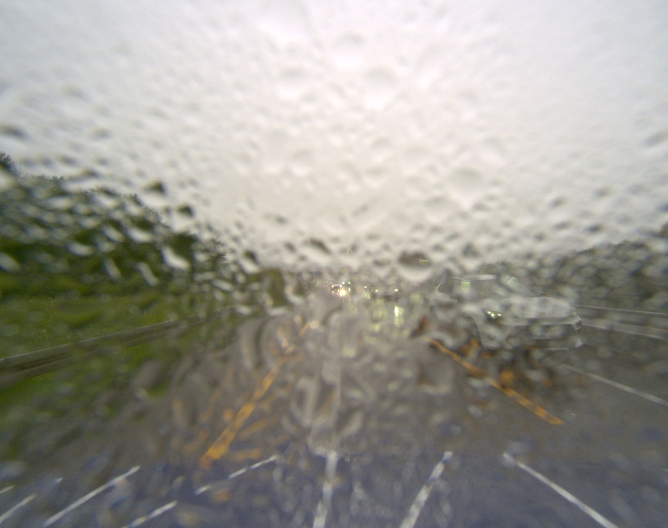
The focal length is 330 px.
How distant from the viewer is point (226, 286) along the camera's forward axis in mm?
51366

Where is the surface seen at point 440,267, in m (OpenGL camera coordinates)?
(14.12, -0.50, -43.84)

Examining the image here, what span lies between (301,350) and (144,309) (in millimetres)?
15488

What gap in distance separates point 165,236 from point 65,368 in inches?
1665

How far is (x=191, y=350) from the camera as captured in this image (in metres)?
8.15

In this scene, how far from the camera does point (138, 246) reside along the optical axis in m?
39.4

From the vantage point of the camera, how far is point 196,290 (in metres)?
45.5

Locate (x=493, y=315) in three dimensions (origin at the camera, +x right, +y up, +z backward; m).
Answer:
(3.14, -1.01, -6.47)

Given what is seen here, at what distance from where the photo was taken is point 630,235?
1809 inches

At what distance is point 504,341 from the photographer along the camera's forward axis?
621 centimetres

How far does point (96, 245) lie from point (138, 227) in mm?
5130

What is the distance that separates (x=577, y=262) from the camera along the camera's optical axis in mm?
52358

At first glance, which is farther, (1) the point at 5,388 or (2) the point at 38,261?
(2) the point at 38,261

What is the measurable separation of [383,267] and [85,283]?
4573cm

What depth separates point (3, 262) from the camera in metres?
26.2

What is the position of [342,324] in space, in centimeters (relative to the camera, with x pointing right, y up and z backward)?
(36, -241, -1301)

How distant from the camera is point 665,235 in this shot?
132ft

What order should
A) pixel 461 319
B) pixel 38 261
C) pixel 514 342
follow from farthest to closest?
pixel 38 261 → pixel 461 319 → pixel 514 342

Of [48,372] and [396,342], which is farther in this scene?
[396,342]

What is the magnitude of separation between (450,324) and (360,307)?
12044mm

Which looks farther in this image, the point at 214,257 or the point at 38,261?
the point at 214,257

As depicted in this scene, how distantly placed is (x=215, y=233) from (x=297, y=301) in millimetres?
31618

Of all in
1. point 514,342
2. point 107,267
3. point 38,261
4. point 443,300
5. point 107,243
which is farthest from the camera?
point 107,243
